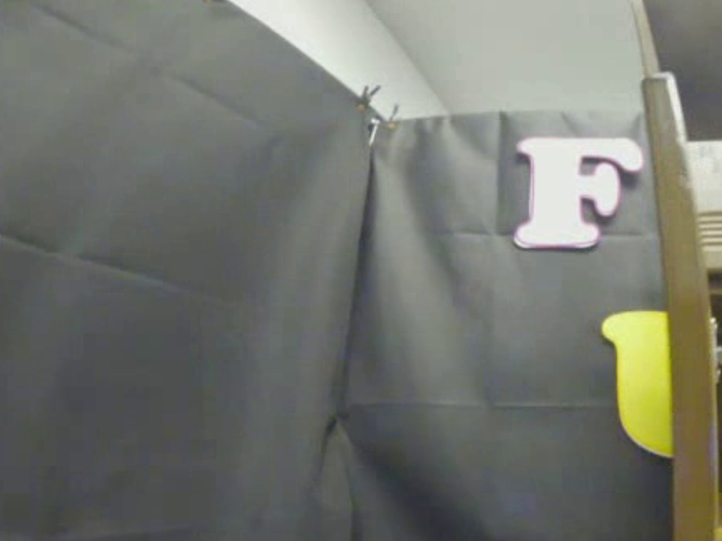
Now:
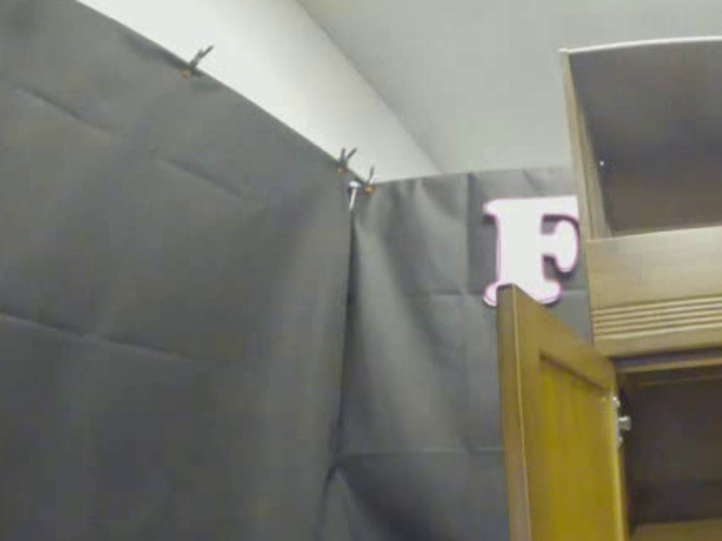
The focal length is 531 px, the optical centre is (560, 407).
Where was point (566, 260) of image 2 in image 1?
[607, 203]
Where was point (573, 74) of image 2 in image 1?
out of view
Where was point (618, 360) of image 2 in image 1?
[715, 277]
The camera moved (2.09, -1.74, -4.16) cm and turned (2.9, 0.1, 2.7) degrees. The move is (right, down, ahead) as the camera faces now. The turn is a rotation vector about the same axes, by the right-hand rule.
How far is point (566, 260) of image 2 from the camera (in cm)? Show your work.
Match in image 1: (607, 203)
Lens distortion: too large to triangulate
Depth ≈ 38.1 cm
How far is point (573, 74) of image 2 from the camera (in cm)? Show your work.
Match in image 1: out of view, so can't triangulate
Depth ≈ 23.6 cm
